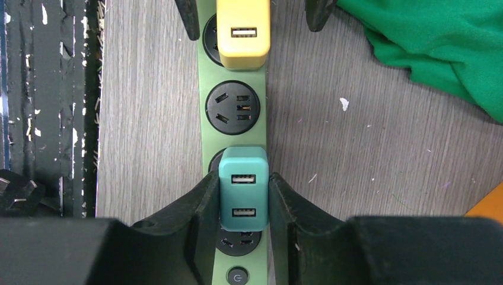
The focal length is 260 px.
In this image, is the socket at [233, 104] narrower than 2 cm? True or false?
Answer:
false
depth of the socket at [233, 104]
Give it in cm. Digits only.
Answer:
16.9
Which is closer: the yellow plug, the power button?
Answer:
yellow plug
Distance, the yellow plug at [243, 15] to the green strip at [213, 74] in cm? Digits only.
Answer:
5.4
